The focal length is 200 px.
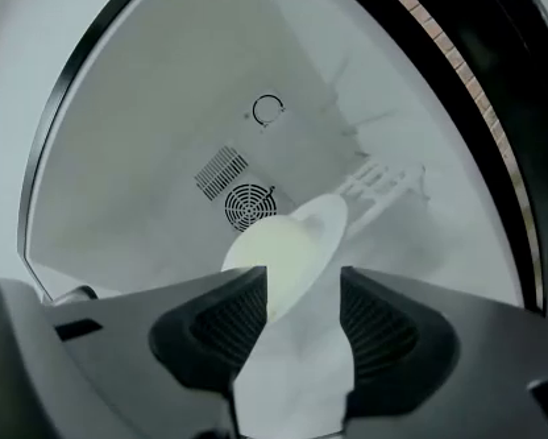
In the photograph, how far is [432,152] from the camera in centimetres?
9.0

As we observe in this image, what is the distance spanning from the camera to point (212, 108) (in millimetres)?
250

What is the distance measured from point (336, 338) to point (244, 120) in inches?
15.94

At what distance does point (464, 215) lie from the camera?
0.111m

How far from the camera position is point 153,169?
11.42 inches

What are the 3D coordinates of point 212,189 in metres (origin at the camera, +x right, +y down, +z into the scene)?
(-0.097, -0.045, 0.309)

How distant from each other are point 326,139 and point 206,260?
0.942 ft

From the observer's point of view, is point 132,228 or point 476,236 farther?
point 132,228

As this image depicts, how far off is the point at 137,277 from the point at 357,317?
41.2 centimetres

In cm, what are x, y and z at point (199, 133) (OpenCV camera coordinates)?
(-11.5, -12.3, 27.3)

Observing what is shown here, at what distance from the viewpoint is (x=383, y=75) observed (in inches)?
2.85

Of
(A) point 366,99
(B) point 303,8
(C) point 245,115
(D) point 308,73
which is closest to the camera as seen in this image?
(B) point 303,8

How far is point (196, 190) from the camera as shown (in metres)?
0.315

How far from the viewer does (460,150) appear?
7.3 cm

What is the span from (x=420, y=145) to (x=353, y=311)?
0.105 metres

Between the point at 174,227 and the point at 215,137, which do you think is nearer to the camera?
the point at 215,137

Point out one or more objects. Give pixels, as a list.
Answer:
- plate (286,249)

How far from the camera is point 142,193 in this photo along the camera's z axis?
1.008 feet
